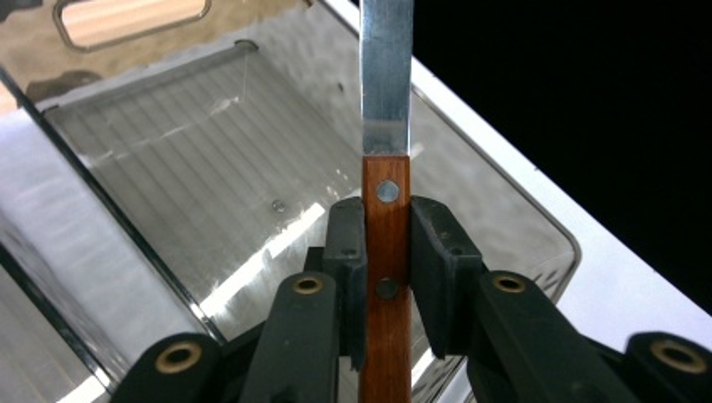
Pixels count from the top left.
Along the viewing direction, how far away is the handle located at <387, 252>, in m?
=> 0.094
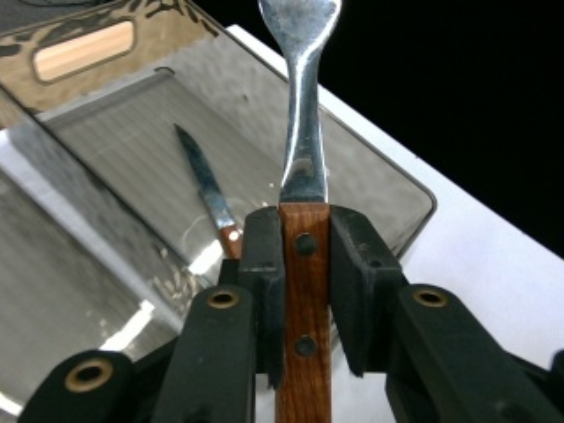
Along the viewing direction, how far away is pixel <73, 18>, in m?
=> 0.251
